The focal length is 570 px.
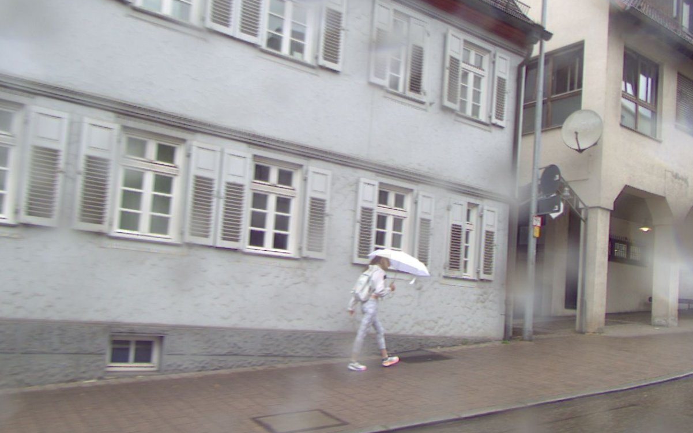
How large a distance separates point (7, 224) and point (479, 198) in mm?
8224

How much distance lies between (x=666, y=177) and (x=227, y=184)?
12.8m

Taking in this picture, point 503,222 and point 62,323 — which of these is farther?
point 503,222

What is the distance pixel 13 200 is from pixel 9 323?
4.60 feet

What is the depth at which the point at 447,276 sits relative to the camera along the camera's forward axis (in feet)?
35.1

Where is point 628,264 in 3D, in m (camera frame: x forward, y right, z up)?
(20.52, 9.72, -1.64)

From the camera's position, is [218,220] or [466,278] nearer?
[218,220]

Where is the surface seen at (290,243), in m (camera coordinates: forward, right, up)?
(8.84, -0.88, -0.41)

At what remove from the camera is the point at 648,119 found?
15.9 meters

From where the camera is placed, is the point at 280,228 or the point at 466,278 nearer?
the point at 280,228

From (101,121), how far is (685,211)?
59.4 ft

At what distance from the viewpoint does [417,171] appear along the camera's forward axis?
33.9 ft

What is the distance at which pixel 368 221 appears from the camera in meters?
9.53

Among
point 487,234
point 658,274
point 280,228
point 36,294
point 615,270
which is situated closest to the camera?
point 36,294

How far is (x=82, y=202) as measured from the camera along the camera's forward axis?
22.6ft

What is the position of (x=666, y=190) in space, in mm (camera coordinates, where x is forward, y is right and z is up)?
(15831, 8408, 632)

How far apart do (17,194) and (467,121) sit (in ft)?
25.7

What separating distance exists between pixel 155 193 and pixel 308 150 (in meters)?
2.46

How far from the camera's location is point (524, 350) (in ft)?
32.4

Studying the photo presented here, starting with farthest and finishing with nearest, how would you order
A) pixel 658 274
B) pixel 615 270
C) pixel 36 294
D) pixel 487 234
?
pixel 615 270 > pixel 658 274 > pixel 487 234 > pixel 36 294

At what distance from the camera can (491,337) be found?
1104 cm

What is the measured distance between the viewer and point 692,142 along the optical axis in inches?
665

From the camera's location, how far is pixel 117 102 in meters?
7.26
